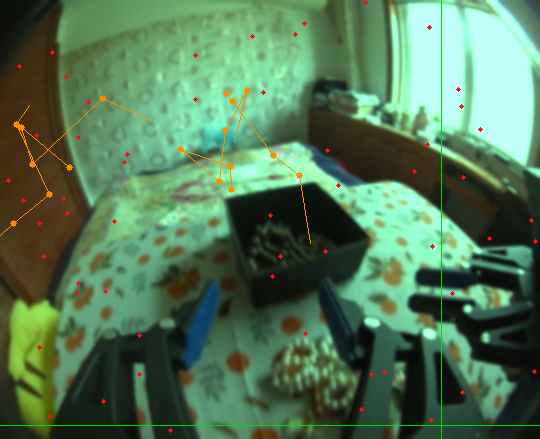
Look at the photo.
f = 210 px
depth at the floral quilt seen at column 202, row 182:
42 inches
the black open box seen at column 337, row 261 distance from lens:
7 inches
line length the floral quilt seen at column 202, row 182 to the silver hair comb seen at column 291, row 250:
37 inches
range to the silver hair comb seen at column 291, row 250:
10 inches
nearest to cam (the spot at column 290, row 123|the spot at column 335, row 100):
the spot at column 335, row 100
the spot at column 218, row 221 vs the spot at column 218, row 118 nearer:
the spot at column 218, row 221
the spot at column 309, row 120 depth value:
79 inches
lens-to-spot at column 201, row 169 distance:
47 inches
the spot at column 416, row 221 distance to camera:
12 inches
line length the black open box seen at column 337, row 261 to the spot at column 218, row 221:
8 inches
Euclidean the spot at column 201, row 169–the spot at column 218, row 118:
36 inches
